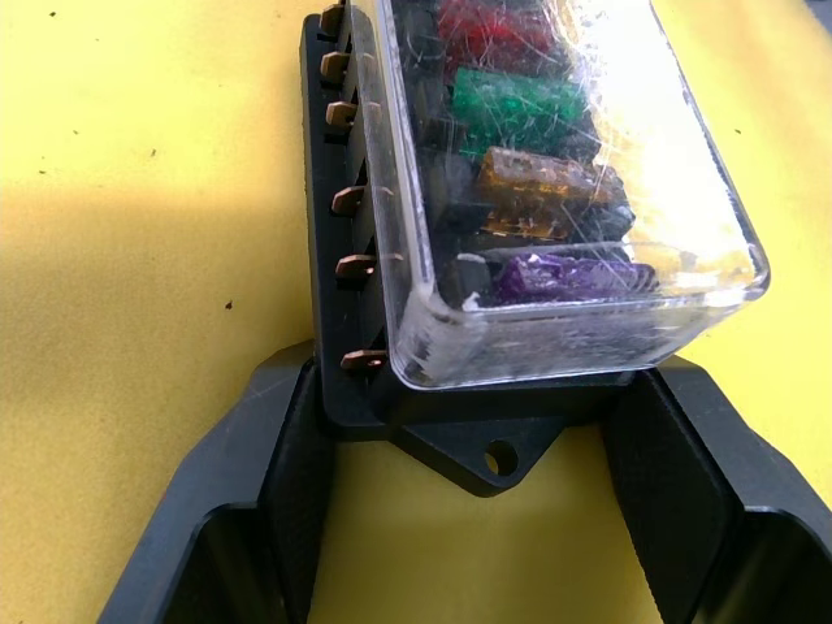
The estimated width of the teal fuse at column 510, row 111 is 2 cm.
